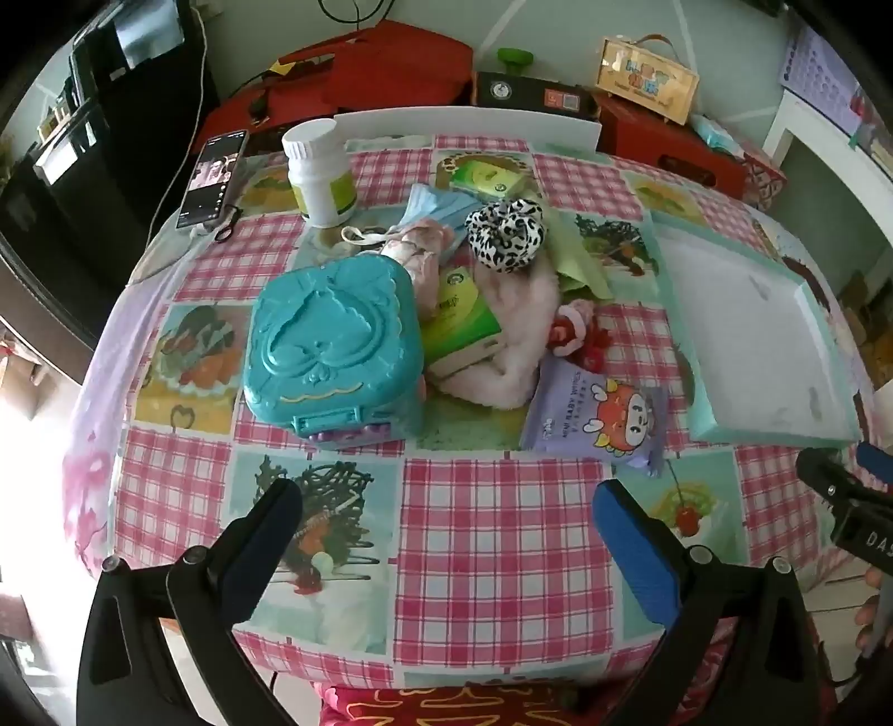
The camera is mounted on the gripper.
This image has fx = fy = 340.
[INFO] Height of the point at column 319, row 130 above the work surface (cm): 9.4
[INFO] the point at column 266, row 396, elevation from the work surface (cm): 8.0
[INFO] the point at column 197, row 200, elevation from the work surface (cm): 2.4
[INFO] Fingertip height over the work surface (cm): 6.0
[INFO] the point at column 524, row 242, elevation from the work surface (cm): 5.1
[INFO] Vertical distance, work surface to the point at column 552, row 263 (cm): 3.7
